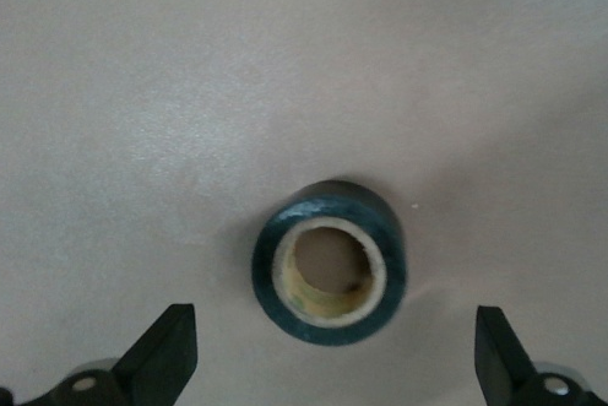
- gripper axis vs the dark tape roll at (331, 263): inside 1.4 centimeters?
- No.
- Work out how far the dark tape roll at (331, 263) is from the camera's viewpoint. Roughly is fine.
- Around 17 centimeters.
